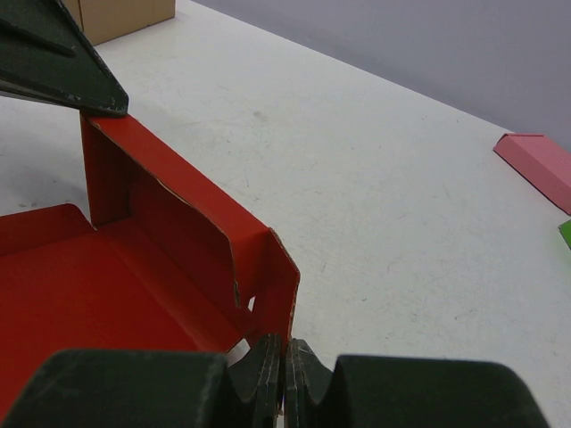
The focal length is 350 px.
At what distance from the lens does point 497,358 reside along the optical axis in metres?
0.233

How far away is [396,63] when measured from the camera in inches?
22.87

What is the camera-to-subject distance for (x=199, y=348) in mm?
188

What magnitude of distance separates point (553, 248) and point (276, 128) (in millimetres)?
299

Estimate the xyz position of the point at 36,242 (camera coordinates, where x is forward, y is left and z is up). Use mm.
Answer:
(209, 149, -18)

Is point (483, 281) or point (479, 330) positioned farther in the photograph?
point (483, 281)

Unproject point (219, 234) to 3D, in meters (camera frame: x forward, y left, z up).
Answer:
(0.178, 0.033, -0.011)

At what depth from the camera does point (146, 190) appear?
21.5cm

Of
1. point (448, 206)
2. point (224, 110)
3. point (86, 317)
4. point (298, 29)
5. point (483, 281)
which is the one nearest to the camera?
point (86, 317)

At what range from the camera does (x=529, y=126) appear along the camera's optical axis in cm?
55.9

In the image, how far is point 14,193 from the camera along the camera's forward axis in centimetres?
23.8

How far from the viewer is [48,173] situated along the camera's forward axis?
0.843 ft

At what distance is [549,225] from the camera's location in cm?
36.3

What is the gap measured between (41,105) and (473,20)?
1.833ft

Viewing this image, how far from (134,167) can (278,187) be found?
0.127m

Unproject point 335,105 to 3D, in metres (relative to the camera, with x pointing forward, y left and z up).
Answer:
(0.444, -0.065, 0.136)

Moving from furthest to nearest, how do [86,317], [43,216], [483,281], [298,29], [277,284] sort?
[298,29], [483,281], [43,216], [86,317], [277,284]

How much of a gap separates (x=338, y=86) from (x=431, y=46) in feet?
0.610

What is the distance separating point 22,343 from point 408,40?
605mm

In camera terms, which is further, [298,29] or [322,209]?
[298,29]

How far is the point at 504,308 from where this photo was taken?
0.874 feet

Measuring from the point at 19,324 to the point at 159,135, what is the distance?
19.1 centimetres

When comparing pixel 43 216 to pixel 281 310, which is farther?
pixel 43 216
